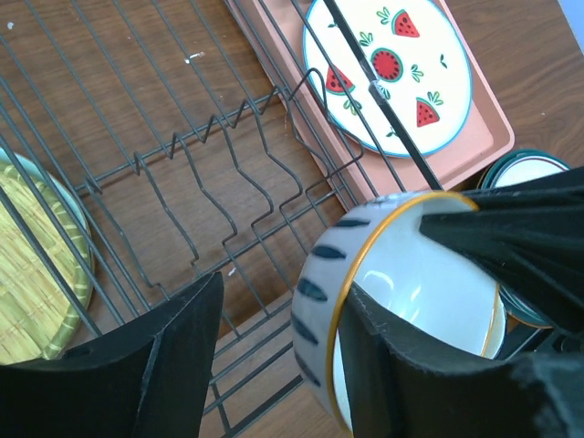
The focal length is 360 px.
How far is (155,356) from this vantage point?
7.5 centimetres

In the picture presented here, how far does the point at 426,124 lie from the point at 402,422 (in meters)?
0.378

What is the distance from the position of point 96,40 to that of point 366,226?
31.3cm

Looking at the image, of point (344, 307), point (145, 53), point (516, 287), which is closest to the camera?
point (344, 307)

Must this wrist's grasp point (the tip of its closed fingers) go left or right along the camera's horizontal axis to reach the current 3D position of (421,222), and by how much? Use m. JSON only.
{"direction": "right", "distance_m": 0.069}

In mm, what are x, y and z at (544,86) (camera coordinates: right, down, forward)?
(360, -198, 514)

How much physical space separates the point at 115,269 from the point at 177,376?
235 millimetres

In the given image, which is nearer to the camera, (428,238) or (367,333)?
(367,333)

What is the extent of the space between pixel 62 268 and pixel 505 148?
46.2cm

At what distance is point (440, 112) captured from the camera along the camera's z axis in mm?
398

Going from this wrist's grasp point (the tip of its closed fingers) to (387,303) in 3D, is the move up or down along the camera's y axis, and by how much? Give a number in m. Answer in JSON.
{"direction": "down", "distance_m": 0.019}

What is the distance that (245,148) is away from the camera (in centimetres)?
34.4

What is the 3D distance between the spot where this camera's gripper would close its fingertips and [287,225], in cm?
20.2

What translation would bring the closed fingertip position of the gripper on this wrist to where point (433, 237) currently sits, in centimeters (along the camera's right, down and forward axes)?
(7.6, -1.7, 2.8)

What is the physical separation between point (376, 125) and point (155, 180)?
8.77 inches

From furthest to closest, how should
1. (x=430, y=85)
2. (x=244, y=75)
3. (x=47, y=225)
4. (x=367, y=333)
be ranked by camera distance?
(x=430, y=85) > (x=244, y=75) > (x=47, y=225) > (x=367, y=333)

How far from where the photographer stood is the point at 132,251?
0.297 m

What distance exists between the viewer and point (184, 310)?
9.9 cm

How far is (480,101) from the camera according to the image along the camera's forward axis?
427 millimetres

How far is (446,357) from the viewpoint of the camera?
2.66 inches

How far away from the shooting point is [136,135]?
31.1 centimetres

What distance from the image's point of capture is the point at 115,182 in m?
0.301

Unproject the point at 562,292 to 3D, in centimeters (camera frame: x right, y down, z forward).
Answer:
(10.5, 2.8, 14.0)

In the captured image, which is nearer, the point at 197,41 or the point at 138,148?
the point at 138,148

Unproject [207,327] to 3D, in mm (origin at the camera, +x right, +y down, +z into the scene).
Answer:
(-30, 36, 120)

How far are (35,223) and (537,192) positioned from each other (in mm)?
309
